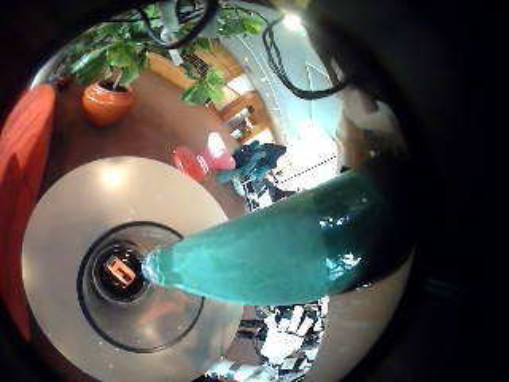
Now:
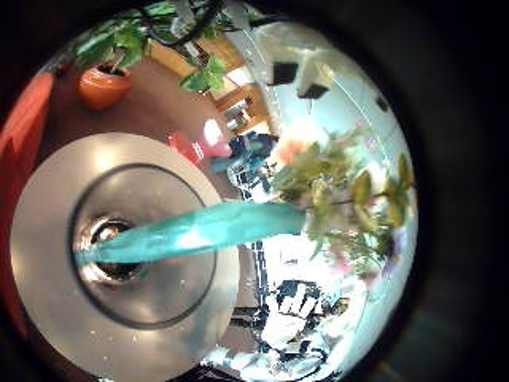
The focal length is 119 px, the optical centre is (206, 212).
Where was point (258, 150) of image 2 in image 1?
[263, 159]
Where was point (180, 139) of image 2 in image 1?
[184, 153]
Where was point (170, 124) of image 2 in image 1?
[175, 138]
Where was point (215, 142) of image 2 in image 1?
[219, 154]
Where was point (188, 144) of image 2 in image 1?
[192, 157]
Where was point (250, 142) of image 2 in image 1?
[254, 151]
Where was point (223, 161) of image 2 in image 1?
[228, 172]
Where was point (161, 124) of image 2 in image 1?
[166, 139]
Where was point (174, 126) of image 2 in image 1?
[178, 140]
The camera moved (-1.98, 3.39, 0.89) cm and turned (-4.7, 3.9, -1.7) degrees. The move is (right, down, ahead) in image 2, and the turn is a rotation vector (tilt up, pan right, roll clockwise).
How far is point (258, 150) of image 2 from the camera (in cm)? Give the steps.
Same point in image 1: (263, 159)
Lens distortion: too large to triangulate
Depth by eye ≈ 202.1 cm
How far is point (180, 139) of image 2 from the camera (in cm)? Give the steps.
Same point in image 1: (184, 153)
Lens distortion: too large to triangulate
Depth by eye ≈ 116.7 cm
